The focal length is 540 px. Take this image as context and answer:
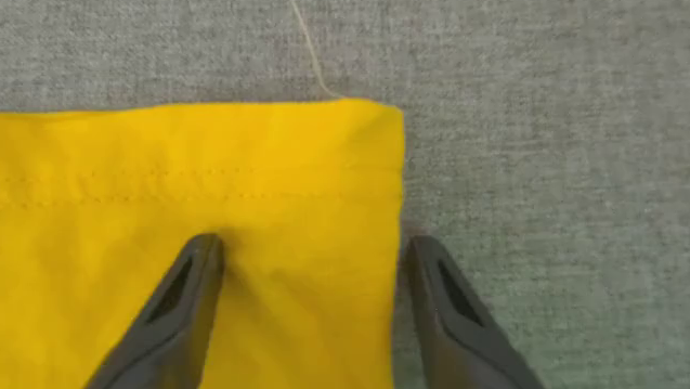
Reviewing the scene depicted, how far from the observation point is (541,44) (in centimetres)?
13.0

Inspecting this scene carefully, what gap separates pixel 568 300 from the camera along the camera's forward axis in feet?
0.393

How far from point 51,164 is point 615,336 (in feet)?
0.419

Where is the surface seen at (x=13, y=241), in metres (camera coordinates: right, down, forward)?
(-0.072, 0.010, 0.111)

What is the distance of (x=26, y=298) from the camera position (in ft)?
0.358

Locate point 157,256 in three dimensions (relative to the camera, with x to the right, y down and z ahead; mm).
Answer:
(-41, 14, 116)

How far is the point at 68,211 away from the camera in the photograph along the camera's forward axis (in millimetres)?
113

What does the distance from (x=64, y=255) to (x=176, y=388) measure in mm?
51

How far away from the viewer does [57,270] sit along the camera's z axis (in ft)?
0.369

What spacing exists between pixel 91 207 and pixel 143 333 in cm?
4.4

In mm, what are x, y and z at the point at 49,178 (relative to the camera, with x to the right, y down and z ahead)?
(-64, -3, 112)

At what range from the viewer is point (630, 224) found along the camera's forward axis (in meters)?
0.124

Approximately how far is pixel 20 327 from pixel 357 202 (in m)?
0.074

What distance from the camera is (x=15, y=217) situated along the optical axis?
0.111 metres

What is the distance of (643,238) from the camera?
0.407ft

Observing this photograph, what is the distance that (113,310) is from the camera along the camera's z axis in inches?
4.31
